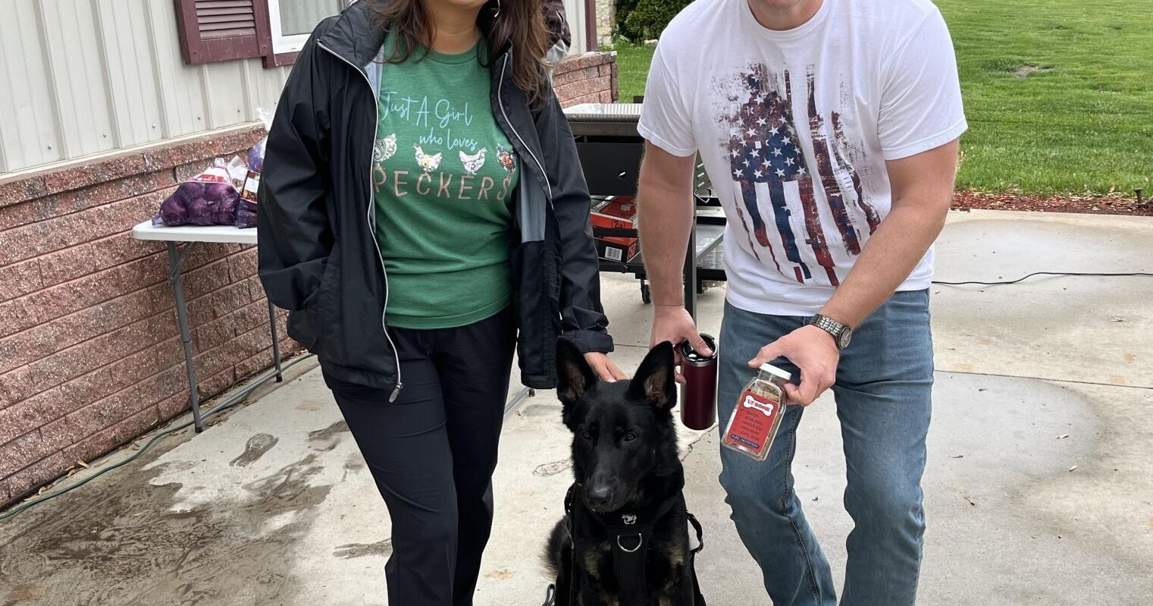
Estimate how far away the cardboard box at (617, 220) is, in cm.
559.8
